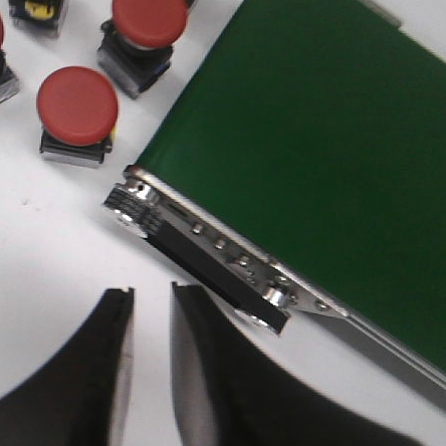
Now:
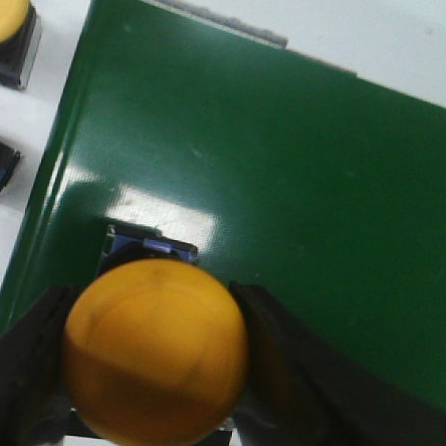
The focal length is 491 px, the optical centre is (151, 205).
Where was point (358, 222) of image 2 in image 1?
[428, 164]
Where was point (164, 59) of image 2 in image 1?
[319, 6]
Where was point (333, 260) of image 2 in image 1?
[406, 186]
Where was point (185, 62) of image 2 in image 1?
[333, 13]
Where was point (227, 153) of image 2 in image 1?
[347, 83]
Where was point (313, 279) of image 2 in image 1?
[389, 195]
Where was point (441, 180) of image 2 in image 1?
out of view
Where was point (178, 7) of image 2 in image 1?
out of view
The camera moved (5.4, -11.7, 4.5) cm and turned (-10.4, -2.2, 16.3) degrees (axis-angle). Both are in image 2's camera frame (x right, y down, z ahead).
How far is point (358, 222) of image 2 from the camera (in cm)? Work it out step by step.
Match in image 1: (428, 164)
Lens distortion: small
Without the rotation = (428, 164) rotated by (10.4, 2.2, -16.3) degrees = (430, -15)
Parallax in y = -15 − 222 = -237 px
Pixels from centre = -15 − 205 = -220 px
Depth = (focal length × move down − pixels from centre × move ahead) / parallax = (491 × (-11.7) − (-220) × 4.5) / (-237) = (-5744.7 − (-990)) / (-237) = -4754.7 / (-237) = 20.1 cm
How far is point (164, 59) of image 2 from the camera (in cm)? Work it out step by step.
Match in image 1: (319, 6)
Lens distortion: small
Without the rotation = (319, 6) rotated by (10.4, 2.2, -16.3) degrees = (275, -159)
Parallax in y = -159 − 59 = -218 px
Pixels from centre = -159 − 205 = -364 px
Depth = (focal length × move down − pixels from centre × move ahead) / parallax = (491 × (-11.7) − (-364) × 4.5) / (-218) = (-5744.7 − (-1638)) / (-218) = -4106.7 / (-218) = 18.8 cm
